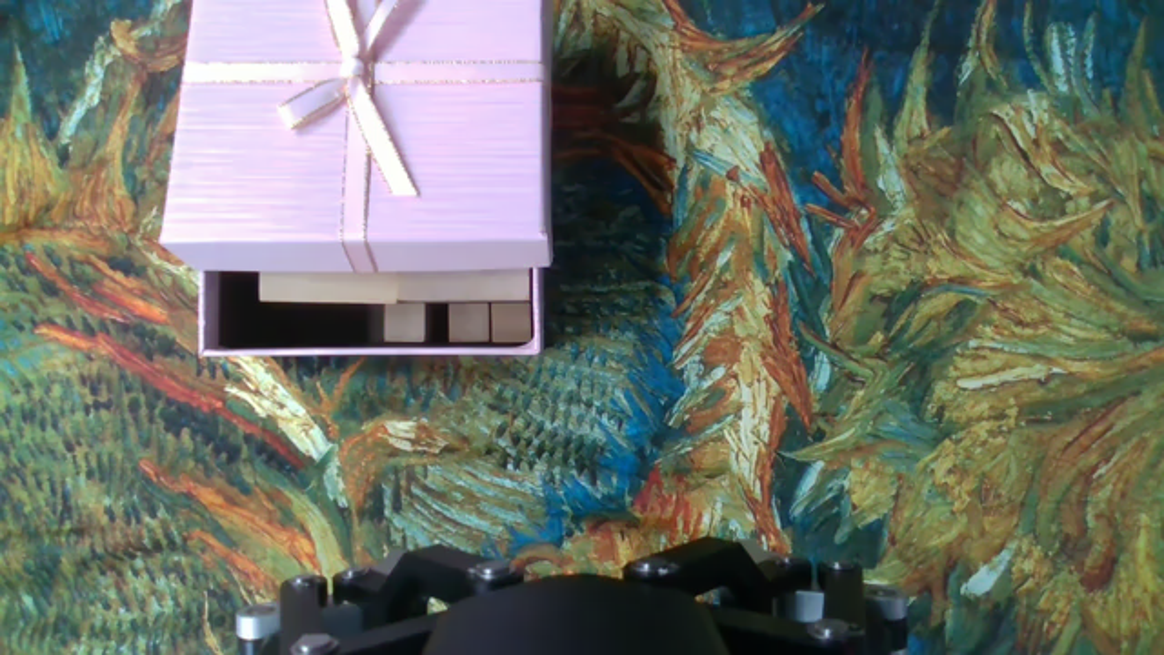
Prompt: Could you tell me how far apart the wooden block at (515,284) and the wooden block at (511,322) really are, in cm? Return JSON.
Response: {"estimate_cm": 3.3}

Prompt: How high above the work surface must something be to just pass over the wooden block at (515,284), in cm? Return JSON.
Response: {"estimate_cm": 5.7}

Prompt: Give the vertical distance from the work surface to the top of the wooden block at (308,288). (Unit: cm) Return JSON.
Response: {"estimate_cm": 6.6}

